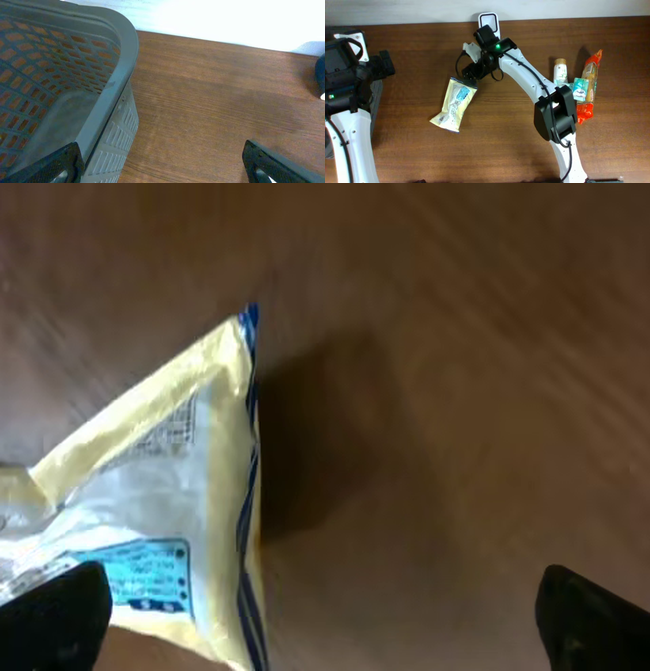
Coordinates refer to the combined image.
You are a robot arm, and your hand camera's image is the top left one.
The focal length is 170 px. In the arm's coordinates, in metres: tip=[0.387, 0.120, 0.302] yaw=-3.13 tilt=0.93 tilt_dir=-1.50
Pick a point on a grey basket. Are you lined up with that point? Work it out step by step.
Grey basket: at (61, 76)
Spot straight below the gripper: (172, 169)
Offset right in the image ≈ -0.269 m
Offset up in the image ≈ 0.204 m
Image right, in the arm's axes = (cos(yaw), sin(yaw)) = (cos(-3.13), sin(-3.13)) = (-1.000, -0.012)
Image up, in the arm's axes = (-sin(yaw), cos(yaw)) = (0.012, -1.000)
Move = offset right × image right + offset up × image up = -0.269 × (-1.000, -0.012) + 0.204 × (0.012, -1.000) = (0.271, -0.201) m
Goal = tip + move = (0.387, 0.120) + (0.271, -0.201) = (0.658, -0.081) m
Distance to move = √(0.271² + (-0.201)²) = 0.337 m
Lined up (within 0.02 m)? 0.337 ≥ 0.02, so no
